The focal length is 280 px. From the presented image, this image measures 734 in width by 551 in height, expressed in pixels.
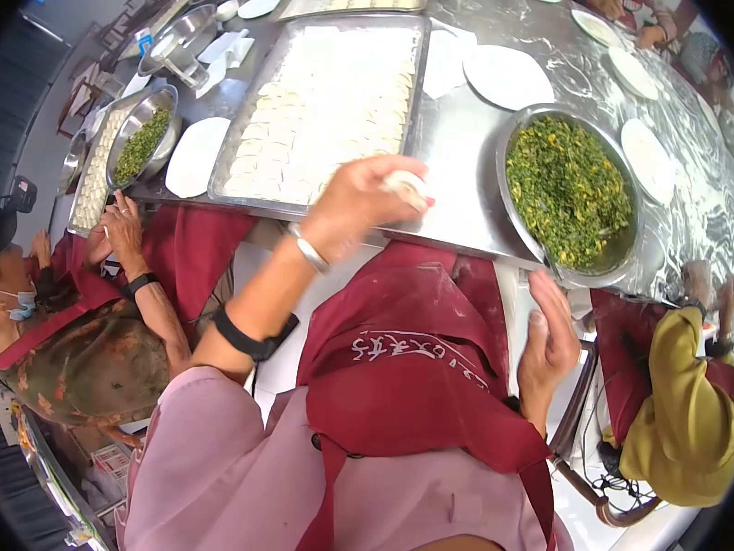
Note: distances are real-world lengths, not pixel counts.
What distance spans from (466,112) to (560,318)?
1.839 m

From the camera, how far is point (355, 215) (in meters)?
0.235

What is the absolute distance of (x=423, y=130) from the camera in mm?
428

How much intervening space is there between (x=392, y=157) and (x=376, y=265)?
10.16 inches

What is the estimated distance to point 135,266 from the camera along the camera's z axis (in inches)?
15.85

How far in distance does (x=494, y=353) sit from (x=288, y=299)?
33.3 cm

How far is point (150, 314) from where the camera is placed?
1.290 feet

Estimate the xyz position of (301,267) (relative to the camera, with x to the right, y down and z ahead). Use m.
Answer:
(-0.059, -0.007, 0.250)

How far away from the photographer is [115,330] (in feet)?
1.064

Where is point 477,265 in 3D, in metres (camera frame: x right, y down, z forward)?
(0.208, -0.020, 0.509)

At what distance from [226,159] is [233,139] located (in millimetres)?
42

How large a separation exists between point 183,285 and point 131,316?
0.470 feet

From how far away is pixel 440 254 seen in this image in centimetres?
53.0

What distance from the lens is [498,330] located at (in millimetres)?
451

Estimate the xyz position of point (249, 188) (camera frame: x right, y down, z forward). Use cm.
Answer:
(-20.1, -14.9, 44.0)

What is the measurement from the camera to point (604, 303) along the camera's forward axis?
1.714 feet

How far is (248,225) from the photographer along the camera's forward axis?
2.192 feet
